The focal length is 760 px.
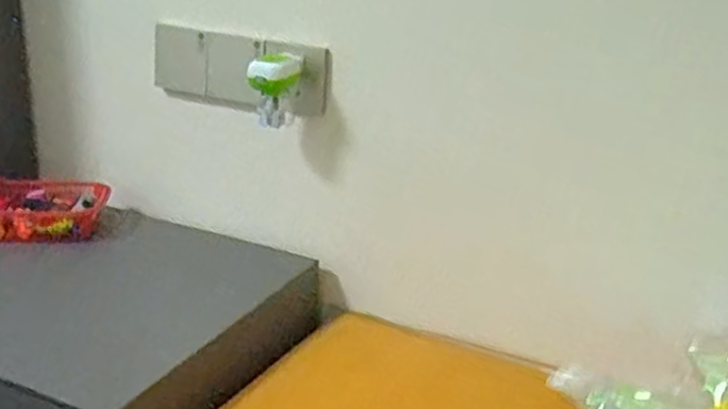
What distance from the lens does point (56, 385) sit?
1.13m

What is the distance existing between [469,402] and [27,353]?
26.35 inches

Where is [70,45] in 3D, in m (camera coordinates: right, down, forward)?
(-0.426, -0.231, 1.109)

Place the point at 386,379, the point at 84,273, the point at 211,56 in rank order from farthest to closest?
the point at 84,273 > the point at 211,56 > the point at 386,379

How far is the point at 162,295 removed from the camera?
116.6 centimetres

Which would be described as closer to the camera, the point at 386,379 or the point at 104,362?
the point at 386,379

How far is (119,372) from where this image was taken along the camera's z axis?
1.16m

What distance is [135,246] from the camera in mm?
1132

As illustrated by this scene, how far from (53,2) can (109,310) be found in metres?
0.46

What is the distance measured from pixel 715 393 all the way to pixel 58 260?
85.3 cm

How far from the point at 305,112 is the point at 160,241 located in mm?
338

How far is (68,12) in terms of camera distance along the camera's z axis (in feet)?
3.62

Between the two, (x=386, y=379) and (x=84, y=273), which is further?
(x=84, y=273)

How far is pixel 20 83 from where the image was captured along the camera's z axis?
115.9cm

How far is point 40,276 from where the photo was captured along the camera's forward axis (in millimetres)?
1084

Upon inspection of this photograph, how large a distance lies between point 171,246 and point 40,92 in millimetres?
297

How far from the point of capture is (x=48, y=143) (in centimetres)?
113.6

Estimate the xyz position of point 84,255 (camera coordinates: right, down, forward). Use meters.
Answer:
(-0.404, 0.073, 1.103)

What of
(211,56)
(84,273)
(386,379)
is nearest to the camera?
(386,379)

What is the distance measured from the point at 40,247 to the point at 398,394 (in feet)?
1.88

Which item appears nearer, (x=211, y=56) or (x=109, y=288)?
(x=211, y=56)

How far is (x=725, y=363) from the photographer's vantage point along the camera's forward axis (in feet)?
2.71

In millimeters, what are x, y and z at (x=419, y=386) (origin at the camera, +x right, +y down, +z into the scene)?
(60, 194, 816)
